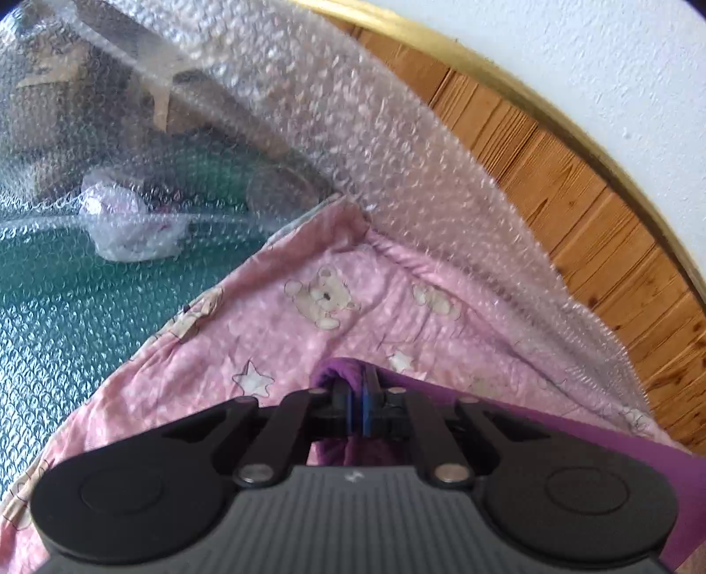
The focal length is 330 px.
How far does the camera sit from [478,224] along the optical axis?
0.200 metres

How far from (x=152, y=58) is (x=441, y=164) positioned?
0.223 meters

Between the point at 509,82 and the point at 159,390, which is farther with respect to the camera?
the point at 509,82

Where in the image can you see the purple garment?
(572, 424)

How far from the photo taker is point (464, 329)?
0.321m

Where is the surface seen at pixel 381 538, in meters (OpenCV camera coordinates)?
(0.004, 0.039, 0.043)

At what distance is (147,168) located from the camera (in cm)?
24.1

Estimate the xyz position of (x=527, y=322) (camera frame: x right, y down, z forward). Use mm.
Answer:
(153, 20, 264)

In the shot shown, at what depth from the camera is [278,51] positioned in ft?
0.498

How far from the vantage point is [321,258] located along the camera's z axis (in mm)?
297

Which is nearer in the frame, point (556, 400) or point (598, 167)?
point (598, 167)

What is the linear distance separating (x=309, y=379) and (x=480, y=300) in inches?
7.69

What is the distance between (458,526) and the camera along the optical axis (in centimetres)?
4.4

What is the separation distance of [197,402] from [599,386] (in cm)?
42.7

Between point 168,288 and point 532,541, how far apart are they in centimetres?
27.0

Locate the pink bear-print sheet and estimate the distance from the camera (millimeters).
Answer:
(354, 318), 278 millimeters

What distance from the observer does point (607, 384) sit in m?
0.314

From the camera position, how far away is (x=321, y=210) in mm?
280
